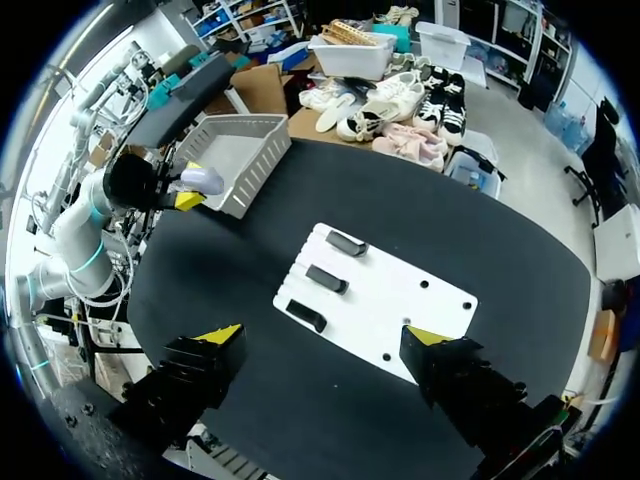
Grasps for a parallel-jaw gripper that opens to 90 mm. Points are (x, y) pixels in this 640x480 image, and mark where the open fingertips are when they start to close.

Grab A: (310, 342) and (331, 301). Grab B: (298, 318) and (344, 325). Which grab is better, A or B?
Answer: A

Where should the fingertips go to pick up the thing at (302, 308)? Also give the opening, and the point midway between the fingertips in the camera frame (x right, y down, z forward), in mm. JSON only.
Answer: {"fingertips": [[302, 327], [316, 303]], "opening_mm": 43, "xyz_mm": [-22, 97, 309]}

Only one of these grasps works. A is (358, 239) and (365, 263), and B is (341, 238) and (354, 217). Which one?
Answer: A

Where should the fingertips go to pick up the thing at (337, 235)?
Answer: [[341, 259], [354, 236]]

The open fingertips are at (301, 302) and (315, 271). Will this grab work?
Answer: No

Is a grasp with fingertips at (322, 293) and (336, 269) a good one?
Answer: Yes

